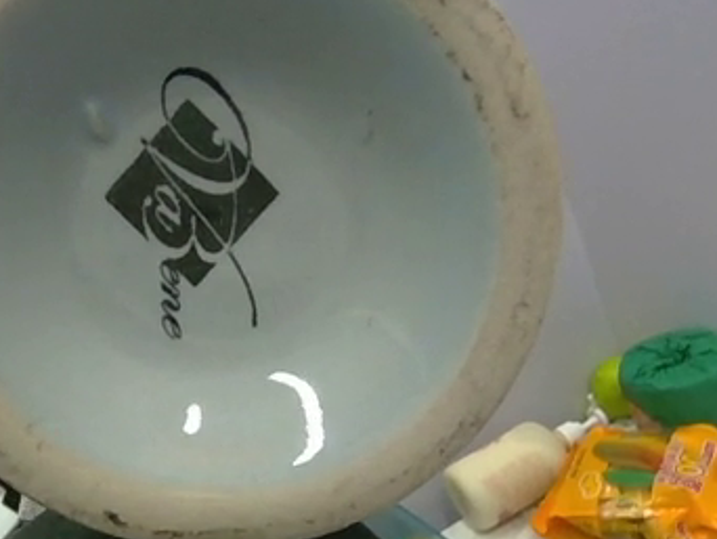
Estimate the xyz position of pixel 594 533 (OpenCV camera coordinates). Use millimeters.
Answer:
(222, 252, 801)

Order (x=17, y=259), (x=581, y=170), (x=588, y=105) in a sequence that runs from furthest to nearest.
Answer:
1. (x=581, y=170)
2. (x=588, y=105)
3. (x=17, y=259)

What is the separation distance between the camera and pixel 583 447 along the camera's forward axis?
0.877 metres

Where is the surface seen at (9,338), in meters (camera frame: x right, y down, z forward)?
(-0.034, 0.007, 0.077)

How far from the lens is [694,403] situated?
33.03 inches

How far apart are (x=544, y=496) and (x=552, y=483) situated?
0.056 feet

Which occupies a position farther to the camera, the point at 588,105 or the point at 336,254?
the point at 588,105

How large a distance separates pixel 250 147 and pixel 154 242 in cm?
1.4

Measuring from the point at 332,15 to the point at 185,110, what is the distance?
1.6 centimetres

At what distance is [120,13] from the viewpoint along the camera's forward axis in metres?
0.073

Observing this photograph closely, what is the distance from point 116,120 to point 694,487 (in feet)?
2.562

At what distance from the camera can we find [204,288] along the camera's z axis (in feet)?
0.277

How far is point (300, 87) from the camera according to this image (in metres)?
0.081

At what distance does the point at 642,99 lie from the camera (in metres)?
0.821

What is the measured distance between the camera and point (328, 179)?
84 mm

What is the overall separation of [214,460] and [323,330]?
1.8 centimetres

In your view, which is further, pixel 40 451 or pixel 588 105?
pixel 588 105

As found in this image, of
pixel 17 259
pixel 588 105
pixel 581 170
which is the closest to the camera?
pixel 17 259

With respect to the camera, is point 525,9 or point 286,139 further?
point 525,9

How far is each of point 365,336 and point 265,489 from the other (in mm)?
19

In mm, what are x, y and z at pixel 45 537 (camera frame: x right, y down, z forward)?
(-34, 29, 84)

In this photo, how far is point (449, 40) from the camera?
0.078m

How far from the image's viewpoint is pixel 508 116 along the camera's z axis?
81 millimetres
